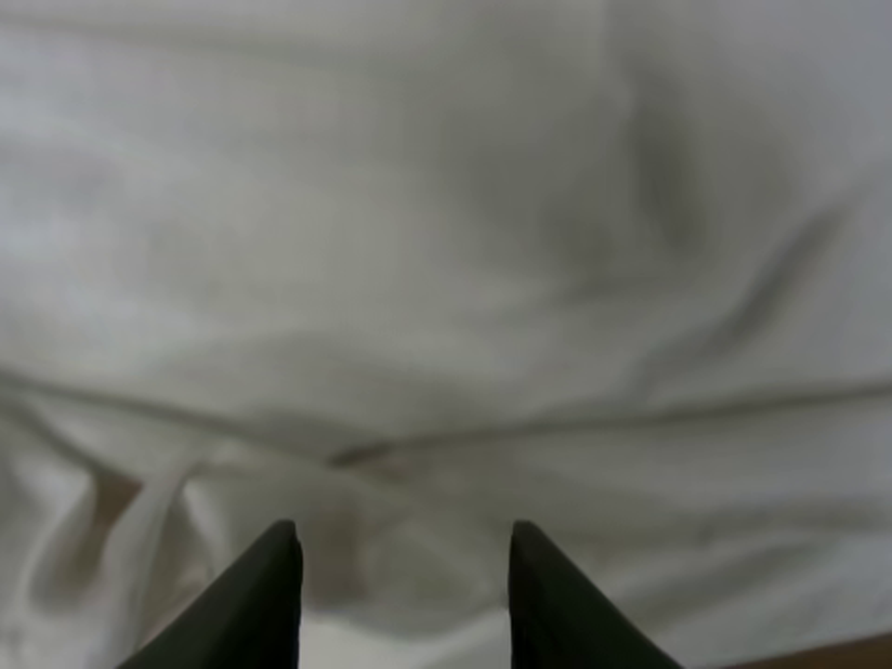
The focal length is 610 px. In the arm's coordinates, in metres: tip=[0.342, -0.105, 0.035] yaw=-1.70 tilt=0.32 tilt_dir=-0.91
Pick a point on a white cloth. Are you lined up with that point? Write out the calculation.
White cloth: at (406, 272)
Where the gripper would land: (362, 441)
Error right in the image ~ 0.010 m
Error up in the image ~ 0.039 m
Image right, in the arm's axes = (cos(yaw), sin(yaw)) = (cos(-1.70), sin(-1.70)) = (-0.129, -0.992)
Image up, in the arm's axes = (-sin(yaw), cos(yaw)) = (0.992, -0.129)
Move = error right * image right + error up * image up = 0.010 * (-0.129, -0.992) + 0.039 * (0.992, -0.129) = (0.037, -0.015) m
Goal = tip + move = (0.342, -0.105) + (0.037, -0.015) = (0.379, -0.120) m
Distance to move = sqrt(0.037**2 + (-0.015)**2) = 0.040 m
Lined up (within 0.02 m)? 0.040 >= 0.02, so no
